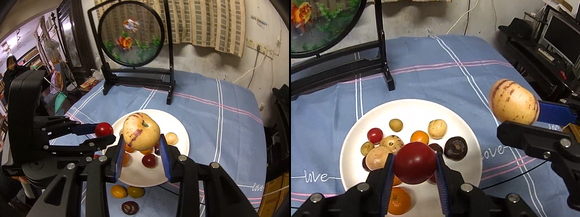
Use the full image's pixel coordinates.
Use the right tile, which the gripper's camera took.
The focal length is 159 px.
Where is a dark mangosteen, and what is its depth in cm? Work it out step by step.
Pixel: (455, 148)
Edge pixels: (452, 160), (460, 136)
Span in the image = sqrt((460 - 452)**2 + (160 - 136)**2) = 25 px
Physical span ~ 4.6 cm
Distance from the camera = focal length * physical span / span in the image = 159 * 4.6 / 25 = 29.3 cm
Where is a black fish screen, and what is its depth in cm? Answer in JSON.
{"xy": [308, 1], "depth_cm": 21.5}
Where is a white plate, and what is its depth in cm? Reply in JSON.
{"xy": [362, 120], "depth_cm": 30.7}
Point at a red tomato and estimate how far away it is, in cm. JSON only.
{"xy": [414, 166], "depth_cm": 10.0}
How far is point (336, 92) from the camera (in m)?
0.40
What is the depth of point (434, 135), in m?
0.30
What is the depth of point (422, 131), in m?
0.29
